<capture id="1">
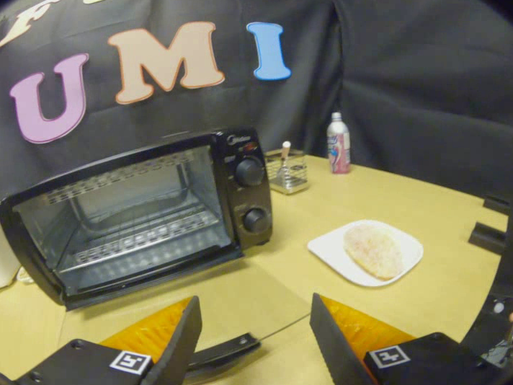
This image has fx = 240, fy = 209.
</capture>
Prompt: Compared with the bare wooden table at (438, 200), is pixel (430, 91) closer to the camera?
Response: No

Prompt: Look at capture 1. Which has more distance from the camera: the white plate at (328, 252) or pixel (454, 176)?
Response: Pixel (454, 176)

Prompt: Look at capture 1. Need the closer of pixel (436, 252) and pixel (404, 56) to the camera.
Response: Pixel (436, 252)

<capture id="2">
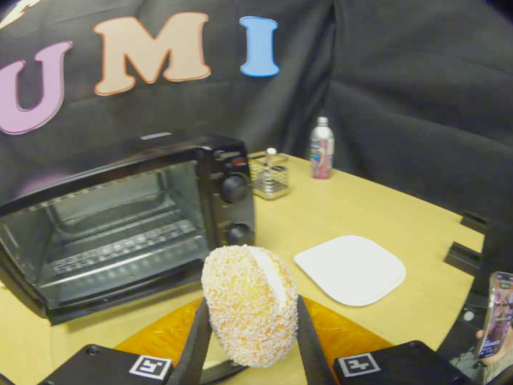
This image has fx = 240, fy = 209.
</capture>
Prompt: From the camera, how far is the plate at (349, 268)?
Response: 302 millimetres

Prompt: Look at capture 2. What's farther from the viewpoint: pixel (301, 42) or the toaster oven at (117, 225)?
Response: Pixel (301, 42)

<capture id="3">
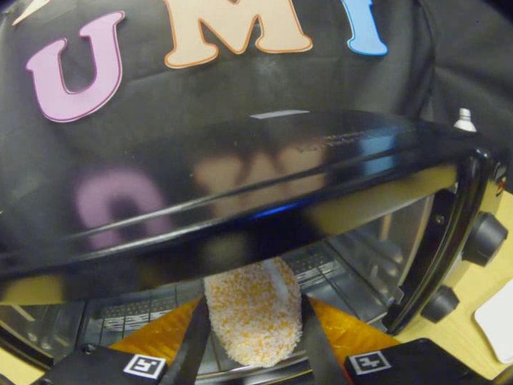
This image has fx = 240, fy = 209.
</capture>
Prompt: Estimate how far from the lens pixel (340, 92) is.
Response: 566 millimetres

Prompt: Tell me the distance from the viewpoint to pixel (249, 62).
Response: 471 millimetres

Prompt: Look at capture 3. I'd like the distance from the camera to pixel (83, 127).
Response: 419 millimetres

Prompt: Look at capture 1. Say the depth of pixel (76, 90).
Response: 493 millimetres

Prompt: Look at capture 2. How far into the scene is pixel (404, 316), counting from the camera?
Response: 216 millimetres

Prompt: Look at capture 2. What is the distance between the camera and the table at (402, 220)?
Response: 426 millimetres

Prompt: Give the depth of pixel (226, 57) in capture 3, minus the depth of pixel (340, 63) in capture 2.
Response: -435 millimetres

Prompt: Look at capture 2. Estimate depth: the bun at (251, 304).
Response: 106 millimetres

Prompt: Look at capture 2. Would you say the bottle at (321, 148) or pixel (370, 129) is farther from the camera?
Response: Pixel (370, 129)

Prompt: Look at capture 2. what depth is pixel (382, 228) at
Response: 414 millimetres

